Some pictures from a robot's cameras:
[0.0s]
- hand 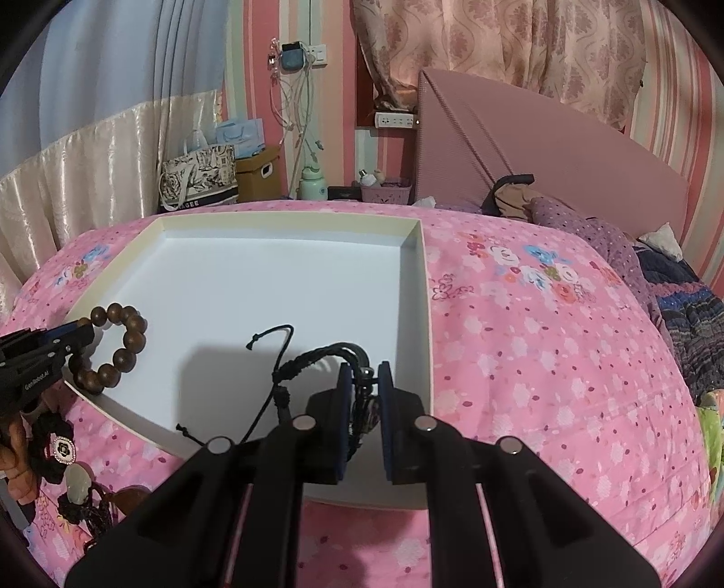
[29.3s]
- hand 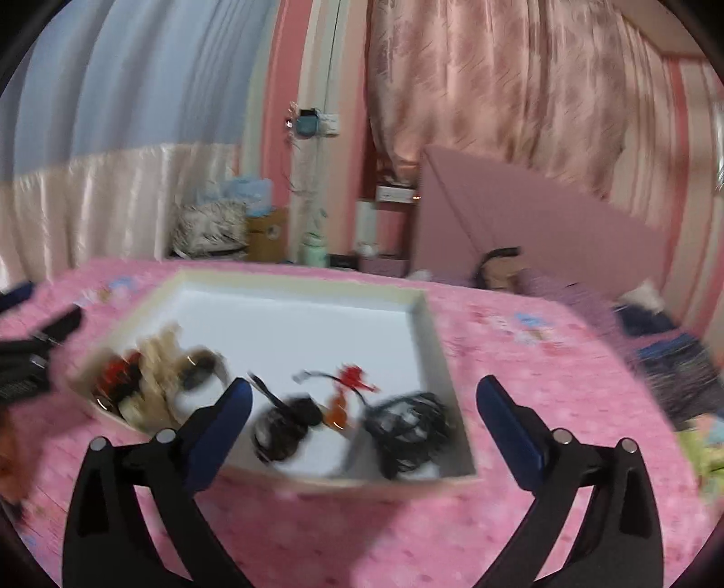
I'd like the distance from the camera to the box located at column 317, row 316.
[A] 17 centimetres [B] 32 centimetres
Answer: [B] 32 centimetres
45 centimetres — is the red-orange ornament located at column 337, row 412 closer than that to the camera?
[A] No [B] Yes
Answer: [B] Yes
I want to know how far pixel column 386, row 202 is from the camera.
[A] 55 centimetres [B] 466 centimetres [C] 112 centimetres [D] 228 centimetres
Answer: [C] 112 centimetres
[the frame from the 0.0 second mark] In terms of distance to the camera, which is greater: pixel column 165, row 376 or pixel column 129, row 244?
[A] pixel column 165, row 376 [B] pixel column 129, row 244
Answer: [B] pixel column 129, row 244
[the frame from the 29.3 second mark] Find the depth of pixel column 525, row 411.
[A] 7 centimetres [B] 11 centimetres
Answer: [A] 7 centimetres
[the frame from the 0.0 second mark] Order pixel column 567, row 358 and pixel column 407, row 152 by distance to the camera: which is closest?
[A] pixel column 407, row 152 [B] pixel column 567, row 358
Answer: [B] pixel column 567, row 358
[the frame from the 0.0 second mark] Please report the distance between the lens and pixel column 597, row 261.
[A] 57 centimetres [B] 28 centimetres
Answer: [B] 28 centimetres
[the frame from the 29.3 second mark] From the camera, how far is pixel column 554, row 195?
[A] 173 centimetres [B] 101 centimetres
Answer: [B] 101 centimetres
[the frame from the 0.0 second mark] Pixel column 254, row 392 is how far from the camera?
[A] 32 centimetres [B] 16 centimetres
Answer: [B] 16 centimetres
